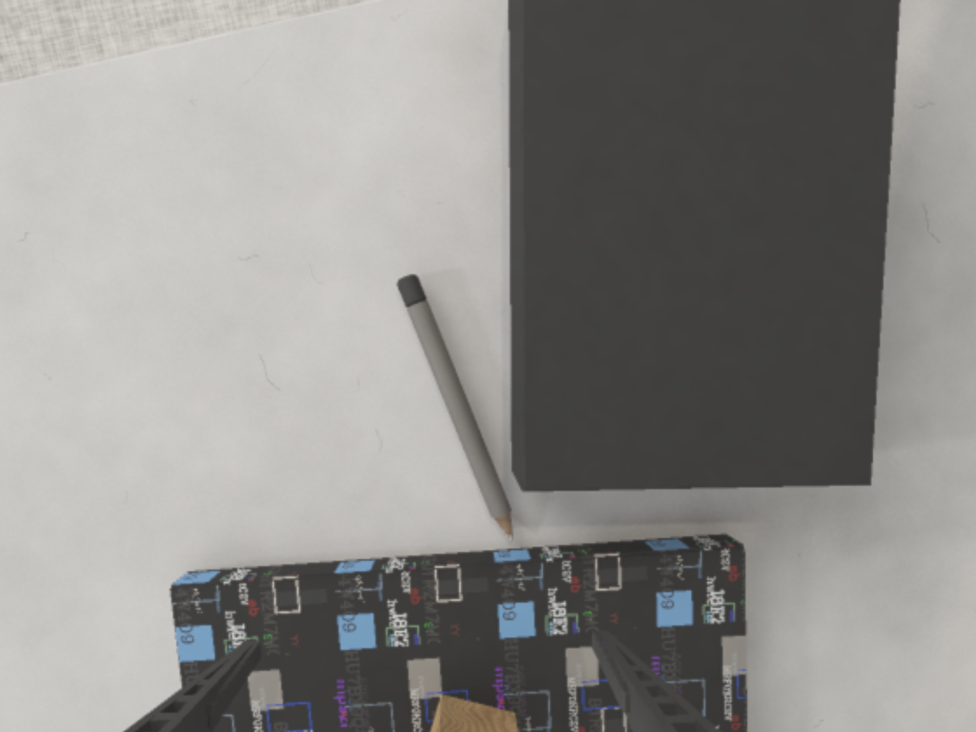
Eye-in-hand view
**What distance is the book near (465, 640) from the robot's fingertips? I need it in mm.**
That's about 32 millimetres.

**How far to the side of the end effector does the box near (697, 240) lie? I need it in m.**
About 0.077 metres right.

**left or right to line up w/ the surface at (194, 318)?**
Left, I think.

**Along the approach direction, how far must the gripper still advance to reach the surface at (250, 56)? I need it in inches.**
It's 1.5 inches.

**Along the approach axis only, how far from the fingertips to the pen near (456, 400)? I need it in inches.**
The pen near (456, 400): 1.2 inches.

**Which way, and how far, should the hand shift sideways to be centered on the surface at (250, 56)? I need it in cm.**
From here, 5.9 centimetres left.

